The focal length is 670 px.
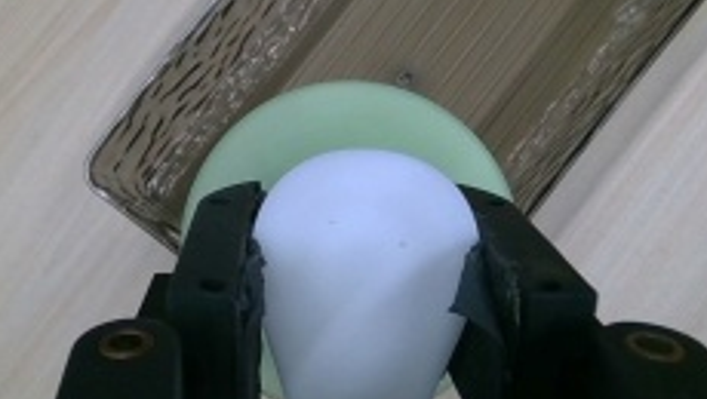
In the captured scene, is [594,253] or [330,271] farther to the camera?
[594,253]

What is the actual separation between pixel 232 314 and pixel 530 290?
3.5cm

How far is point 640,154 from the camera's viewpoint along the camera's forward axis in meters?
0.35

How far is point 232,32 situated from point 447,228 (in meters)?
0.23

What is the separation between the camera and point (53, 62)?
34.6 cm

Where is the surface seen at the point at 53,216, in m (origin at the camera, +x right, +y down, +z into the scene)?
(-0.159, 0.009, 0.341)

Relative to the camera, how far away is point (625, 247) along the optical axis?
344mm

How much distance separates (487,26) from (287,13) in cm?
10.3

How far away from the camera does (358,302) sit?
9.3cm

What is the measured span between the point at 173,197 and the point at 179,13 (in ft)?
0.32

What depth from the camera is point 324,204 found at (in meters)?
0.10

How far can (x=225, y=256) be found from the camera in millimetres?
86

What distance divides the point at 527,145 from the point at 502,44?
0.05 m

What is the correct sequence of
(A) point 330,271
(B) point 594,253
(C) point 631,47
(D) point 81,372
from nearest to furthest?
(D) point 81,372
(A) point 330,271
(C) point 631,47
(B) point 594,253

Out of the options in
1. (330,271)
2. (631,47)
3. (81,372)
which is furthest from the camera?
(631,47)

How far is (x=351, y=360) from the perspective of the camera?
93 millimetres

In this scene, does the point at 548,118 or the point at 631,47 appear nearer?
the point at 631,47

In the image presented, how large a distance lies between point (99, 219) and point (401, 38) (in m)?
0.18

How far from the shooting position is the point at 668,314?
0.34 meters

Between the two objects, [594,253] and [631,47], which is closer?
[631,47]

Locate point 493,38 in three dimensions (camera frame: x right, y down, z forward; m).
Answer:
(0.070, -0.082, 0.350)

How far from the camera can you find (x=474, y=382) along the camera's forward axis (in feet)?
0.31

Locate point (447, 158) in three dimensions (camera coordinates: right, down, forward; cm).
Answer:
(2.2, -1.0, 16.1)
